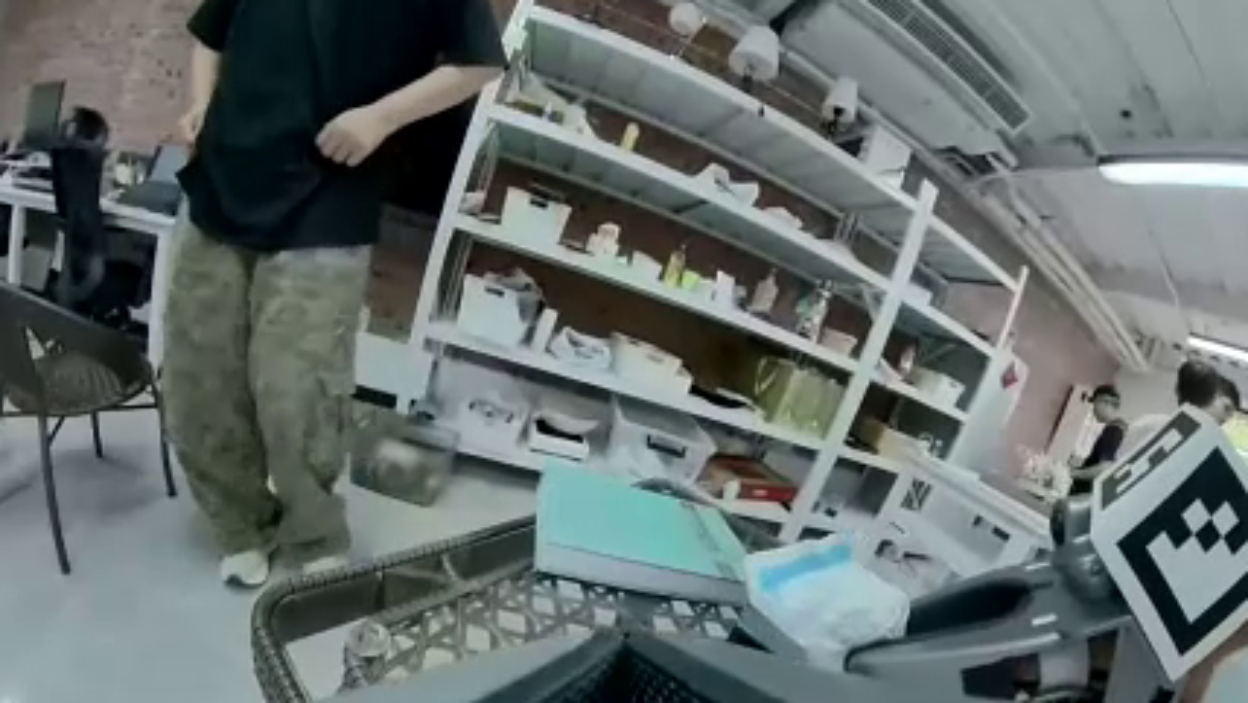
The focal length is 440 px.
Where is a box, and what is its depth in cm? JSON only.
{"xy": [654, 441], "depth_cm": 177.5}
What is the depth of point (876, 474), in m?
2.880
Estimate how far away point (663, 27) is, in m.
1.883
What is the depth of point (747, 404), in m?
2.115
